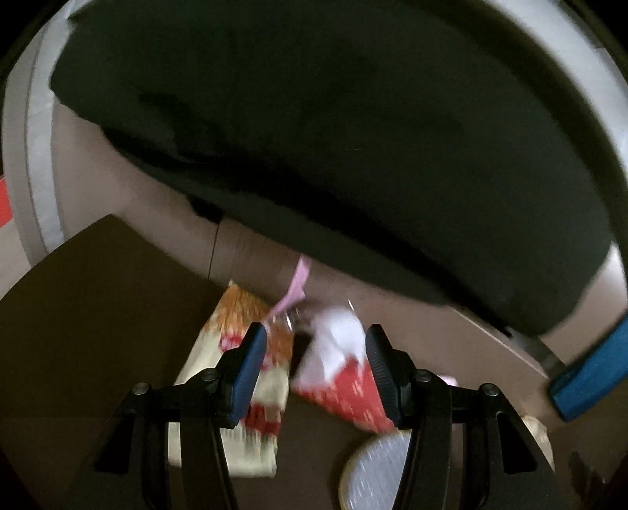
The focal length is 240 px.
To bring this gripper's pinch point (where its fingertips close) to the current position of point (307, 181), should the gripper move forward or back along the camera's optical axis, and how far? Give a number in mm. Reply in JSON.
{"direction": "back", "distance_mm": 21}

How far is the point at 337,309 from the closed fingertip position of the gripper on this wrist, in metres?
0.04

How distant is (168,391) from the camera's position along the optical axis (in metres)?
0.07

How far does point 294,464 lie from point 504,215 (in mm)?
202

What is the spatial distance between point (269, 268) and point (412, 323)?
0.12 meters

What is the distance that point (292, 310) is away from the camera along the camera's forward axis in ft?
0.62

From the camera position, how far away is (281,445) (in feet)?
0.44

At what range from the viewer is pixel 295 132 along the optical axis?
95 mm

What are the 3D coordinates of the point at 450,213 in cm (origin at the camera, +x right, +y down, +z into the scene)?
(6.4, -2.4, 10.0)

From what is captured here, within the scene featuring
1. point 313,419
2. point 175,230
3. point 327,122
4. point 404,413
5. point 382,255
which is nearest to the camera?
point 404,413

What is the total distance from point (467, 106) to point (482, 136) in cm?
1.5

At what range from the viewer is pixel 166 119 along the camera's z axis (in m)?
0.10

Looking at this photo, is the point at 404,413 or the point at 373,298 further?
the point at 373,298

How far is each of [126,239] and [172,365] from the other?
0.14m

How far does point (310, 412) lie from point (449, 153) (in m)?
0.19

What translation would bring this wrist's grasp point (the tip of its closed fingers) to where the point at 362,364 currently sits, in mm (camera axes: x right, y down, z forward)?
(32, 31, 17)

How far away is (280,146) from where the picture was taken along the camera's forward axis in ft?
0.33

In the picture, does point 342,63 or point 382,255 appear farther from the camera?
point 382,255

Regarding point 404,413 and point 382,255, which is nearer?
point 404,413

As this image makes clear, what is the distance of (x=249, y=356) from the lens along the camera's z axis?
8.9 cm

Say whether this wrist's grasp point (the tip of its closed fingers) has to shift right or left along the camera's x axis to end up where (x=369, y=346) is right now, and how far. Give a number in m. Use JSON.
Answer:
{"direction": "right", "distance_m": 0.026}

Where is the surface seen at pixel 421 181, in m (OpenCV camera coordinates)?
(0.047, -0.037, 0.096)

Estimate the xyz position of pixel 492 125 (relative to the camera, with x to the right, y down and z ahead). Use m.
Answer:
(0.079, -0.062, 0.072)

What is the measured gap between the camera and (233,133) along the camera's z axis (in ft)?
0.33

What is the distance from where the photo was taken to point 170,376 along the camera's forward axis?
135 mm

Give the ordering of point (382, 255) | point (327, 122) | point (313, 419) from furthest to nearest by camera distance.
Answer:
1. point (313, 419)
2. point (382, 255)
3. point (327, 122)

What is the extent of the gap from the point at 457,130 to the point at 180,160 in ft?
0.49
